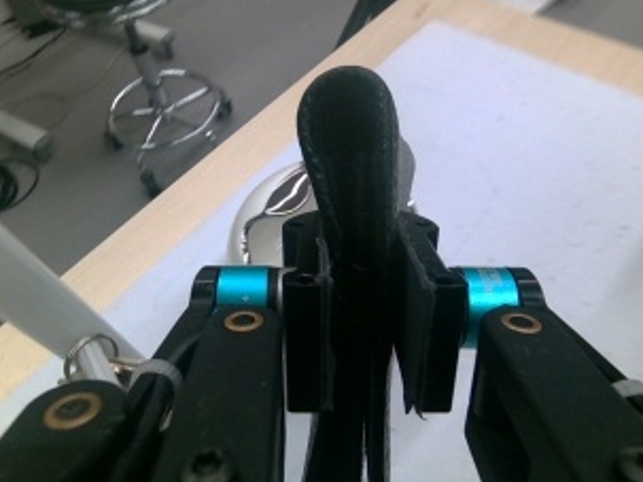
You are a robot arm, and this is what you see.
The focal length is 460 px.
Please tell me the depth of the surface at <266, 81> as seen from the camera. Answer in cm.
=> Around 155 cm.
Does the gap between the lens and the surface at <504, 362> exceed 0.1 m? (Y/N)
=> N.
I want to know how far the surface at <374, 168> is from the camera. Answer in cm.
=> Around 9 cm.
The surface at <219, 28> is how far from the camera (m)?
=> Around 1.73 m.
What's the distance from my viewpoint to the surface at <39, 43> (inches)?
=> Around 70 in.
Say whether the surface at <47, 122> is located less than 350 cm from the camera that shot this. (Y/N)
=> Y.
